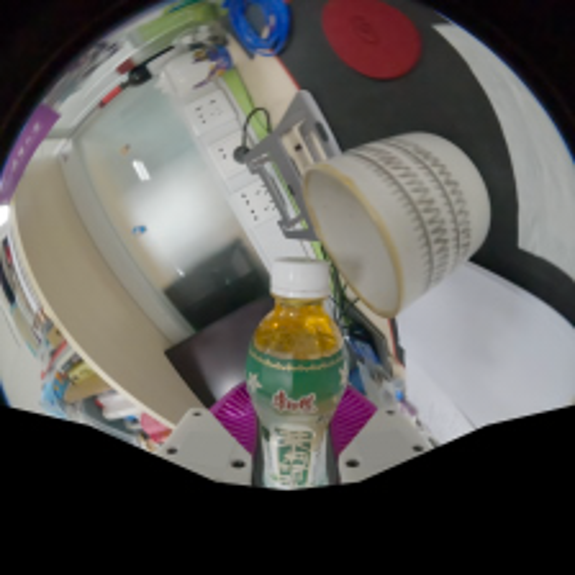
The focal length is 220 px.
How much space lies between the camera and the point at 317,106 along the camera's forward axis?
0.577 ft

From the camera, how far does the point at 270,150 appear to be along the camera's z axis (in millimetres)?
281

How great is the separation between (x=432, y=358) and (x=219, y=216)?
47.1cm

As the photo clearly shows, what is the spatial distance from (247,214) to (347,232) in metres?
0.330

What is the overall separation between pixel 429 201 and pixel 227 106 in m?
0.445

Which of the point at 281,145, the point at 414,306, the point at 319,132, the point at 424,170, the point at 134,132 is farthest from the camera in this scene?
the point at 134,132

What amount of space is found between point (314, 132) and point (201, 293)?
0.431 m

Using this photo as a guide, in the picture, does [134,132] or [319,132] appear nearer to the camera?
[319,132]

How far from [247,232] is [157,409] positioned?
42.1cm

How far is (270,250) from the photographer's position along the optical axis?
48.4 cm

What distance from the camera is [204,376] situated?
1.618 ft

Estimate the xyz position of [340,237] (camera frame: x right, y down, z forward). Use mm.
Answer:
(35, -33, 147)

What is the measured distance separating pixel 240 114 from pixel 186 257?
335 millimetres

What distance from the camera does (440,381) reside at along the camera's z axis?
0.238 meters

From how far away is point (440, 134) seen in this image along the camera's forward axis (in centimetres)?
8.3

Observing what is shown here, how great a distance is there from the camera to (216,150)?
0.358 m

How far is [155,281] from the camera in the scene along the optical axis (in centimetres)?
46.7

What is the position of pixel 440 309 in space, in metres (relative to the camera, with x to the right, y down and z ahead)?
(0.150, 0.022, 0.185)

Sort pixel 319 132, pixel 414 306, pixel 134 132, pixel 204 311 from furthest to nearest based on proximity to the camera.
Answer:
1. pixel 204 311
2. pixel 134 132
3. pixel 414 306
4. pixel 319 132

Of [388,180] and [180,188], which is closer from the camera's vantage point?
[388,180]

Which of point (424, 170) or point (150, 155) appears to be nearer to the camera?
point (424, 170)

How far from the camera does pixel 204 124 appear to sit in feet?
1.073

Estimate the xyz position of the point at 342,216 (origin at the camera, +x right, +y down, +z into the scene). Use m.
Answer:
(0.036, -0.046, 0.141)
